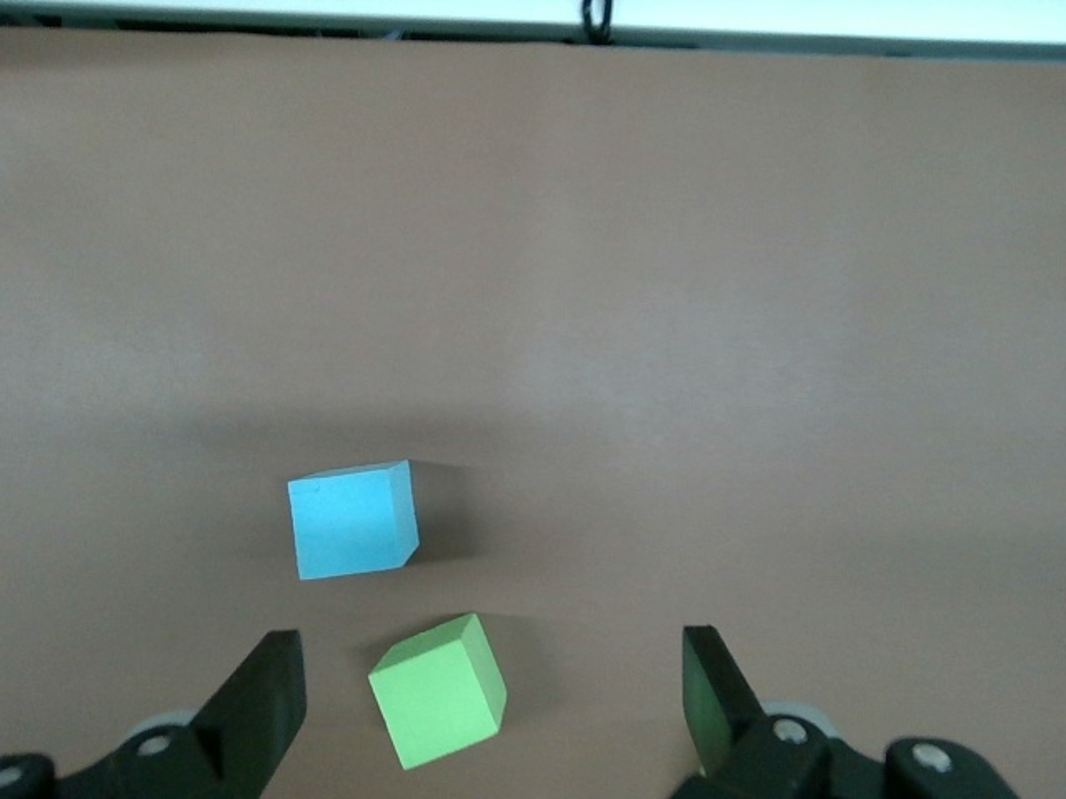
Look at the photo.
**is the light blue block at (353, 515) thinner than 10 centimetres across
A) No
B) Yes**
B)

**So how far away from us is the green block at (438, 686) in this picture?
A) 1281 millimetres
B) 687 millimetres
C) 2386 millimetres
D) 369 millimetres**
D)

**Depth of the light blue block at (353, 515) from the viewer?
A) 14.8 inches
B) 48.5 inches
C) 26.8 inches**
A)

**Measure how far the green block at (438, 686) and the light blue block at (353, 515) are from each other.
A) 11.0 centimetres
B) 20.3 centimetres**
A)

